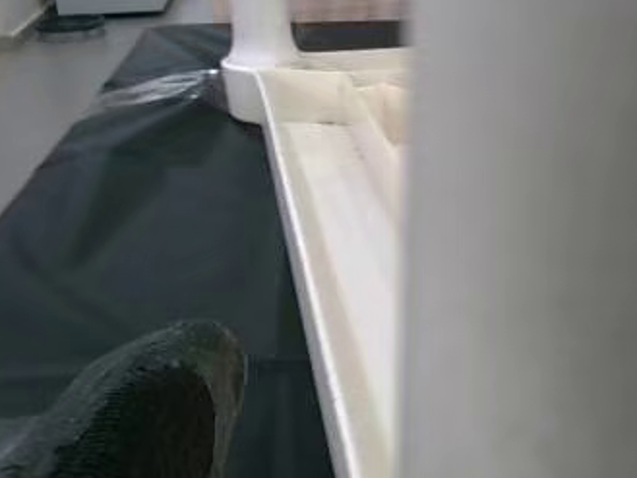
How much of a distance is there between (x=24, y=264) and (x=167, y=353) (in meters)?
0.299

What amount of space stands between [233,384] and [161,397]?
0.78 inches

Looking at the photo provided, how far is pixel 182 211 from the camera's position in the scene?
40.4 cm

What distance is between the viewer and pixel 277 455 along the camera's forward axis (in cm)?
23.3

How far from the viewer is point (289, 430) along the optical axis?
0.244 metres

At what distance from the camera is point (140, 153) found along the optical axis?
1.557ft

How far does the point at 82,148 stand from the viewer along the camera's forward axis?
1.598 ft

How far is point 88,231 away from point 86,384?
319 mm

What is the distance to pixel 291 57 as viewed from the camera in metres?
0.510

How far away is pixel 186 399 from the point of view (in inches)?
3.25

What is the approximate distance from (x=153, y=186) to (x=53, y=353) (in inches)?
5.77

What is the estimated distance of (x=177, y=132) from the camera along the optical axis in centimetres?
50.6

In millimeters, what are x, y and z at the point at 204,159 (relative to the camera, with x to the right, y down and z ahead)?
(-63, -45, 463)

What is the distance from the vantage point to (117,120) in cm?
52.8

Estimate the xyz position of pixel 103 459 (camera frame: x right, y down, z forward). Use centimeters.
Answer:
(-1.8, 1.9, 7.0)

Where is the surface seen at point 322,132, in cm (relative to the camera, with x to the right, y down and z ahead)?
(0.3, -5.4, 40.7)
